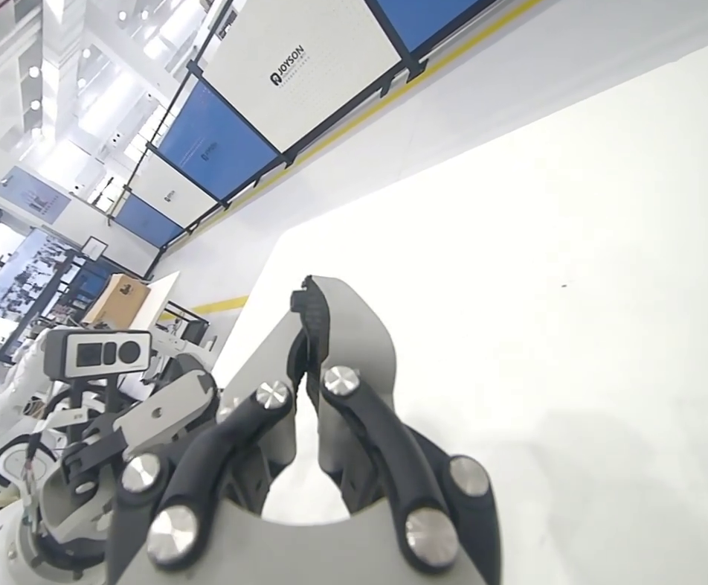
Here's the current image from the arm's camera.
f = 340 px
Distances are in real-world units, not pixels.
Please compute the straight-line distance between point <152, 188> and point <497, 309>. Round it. roughly 4.9 metres
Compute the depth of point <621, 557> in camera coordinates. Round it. Maybe 0.2 metres.
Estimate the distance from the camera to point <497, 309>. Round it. The camera is 0.3 metres from point <497, 309>.
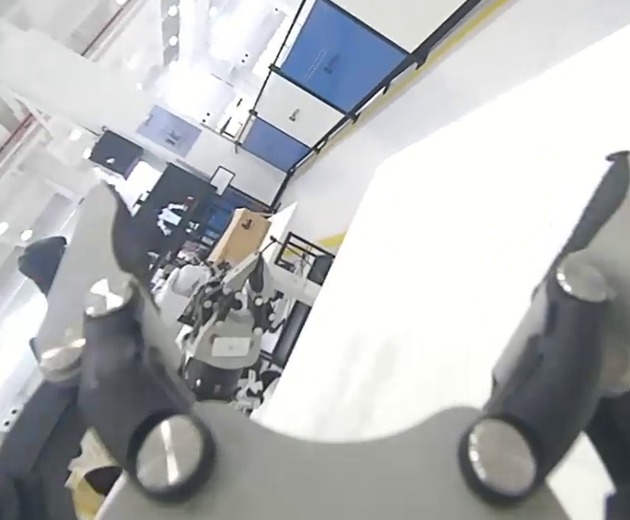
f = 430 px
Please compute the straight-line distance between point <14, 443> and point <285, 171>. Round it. roughly 5.8 metres
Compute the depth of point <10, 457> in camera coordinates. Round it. Maybe 0.1 metres.
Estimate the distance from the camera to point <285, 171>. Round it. The camera is 5.8 metres from point <285, 171>.
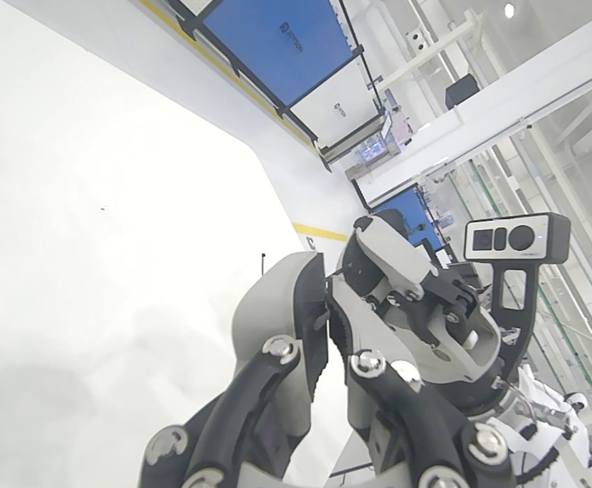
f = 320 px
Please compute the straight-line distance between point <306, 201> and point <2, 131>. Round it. roughly 2.0 metres
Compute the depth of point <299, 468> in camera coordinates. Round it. Maybe 0.4 metres.
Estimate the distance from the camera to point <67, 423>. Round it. The camera is 0.2 metres from point <67, 423>.
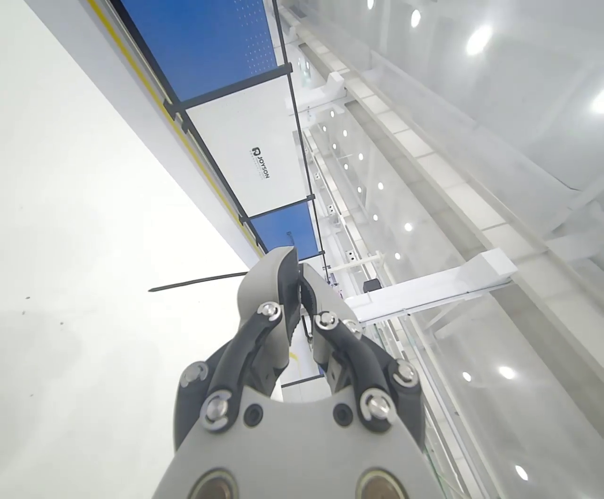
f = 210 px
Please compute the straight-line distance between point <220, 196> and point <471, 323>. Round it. roughly 4.1 metres
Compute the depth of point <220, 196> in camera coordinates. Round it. Maybe 1.7 metres.
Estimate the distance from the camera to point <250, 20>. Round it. The camera is 1.2 metres from point <250, 20>.
